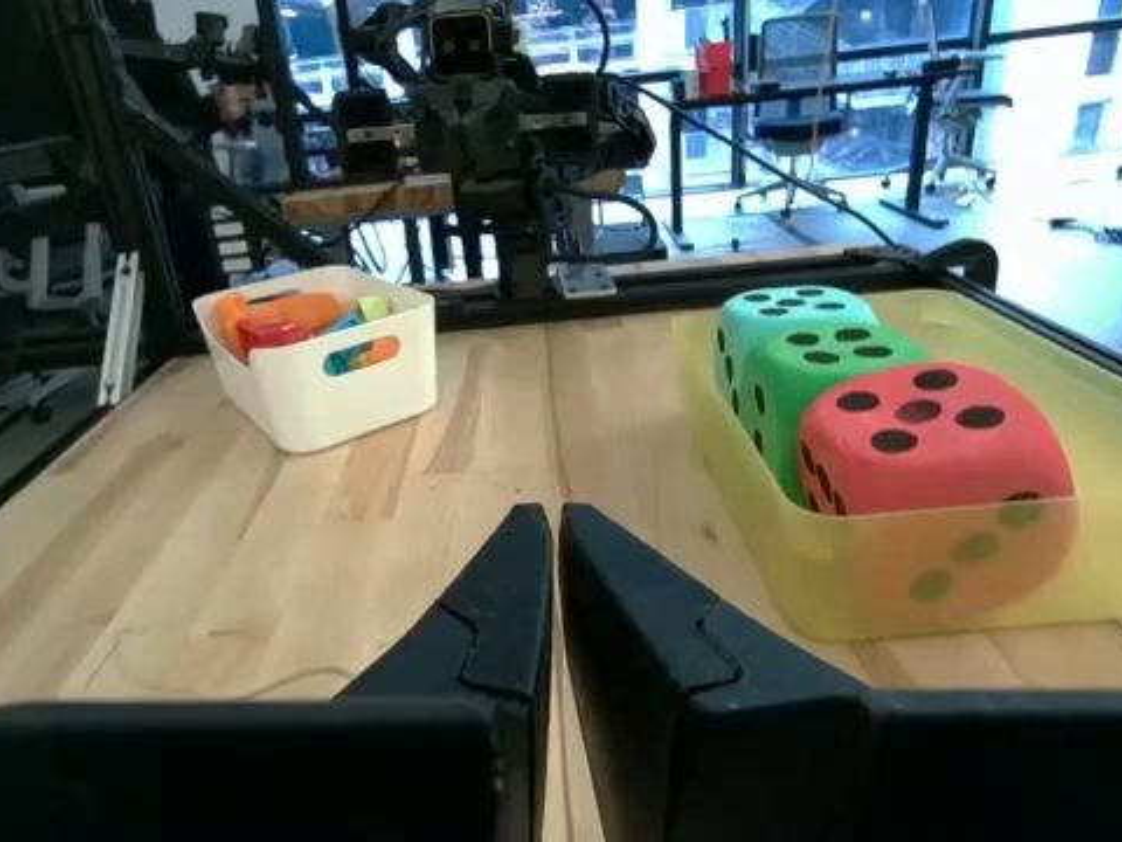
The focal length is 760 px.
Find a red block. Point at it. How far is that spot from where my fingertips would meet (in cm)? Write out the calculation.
Where the fingertips would meet: at (567, 546), depth ~ 10.9 cm
Red block: at (926, 436), depth ~ 29.0 cm
Ahead = object depth - fingertip depth = 29.0 - 10.9 = 18.1 cm
Right of the fingertips ~ 15.6 cm
Down from the fingertips ~ -1.1 cm
Straight-line distance = sqrt(ahead**2 + right**2 + down**2) = sqrt(18.1**2 + 15.6**2 + (-1.1)**2) = 23.9 cm
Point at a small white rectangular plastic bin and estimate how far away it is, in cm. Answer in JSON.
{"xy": [314, 410], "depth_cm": 51.3}
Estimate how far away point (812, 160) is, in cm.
425.9
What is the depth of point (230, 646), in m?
0.353
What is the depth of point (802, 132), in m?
4.177
